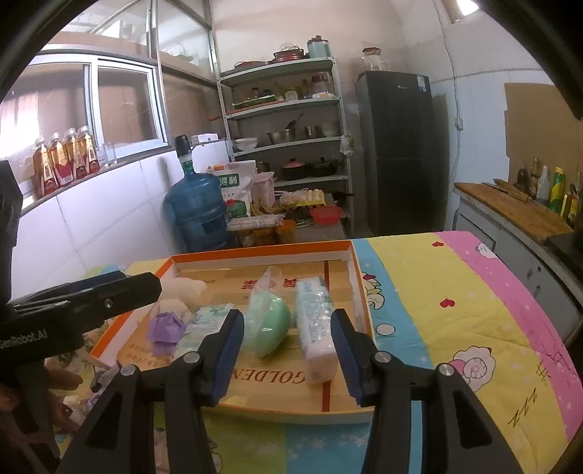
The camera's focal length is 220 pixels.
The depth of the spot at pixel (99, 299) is 82 mm.
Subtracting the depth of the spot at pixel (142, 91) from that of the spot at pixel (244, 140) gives 978 mm.
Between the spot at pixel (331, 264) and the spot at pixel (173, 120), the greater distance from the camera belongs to the spot at pixel (173, 120).
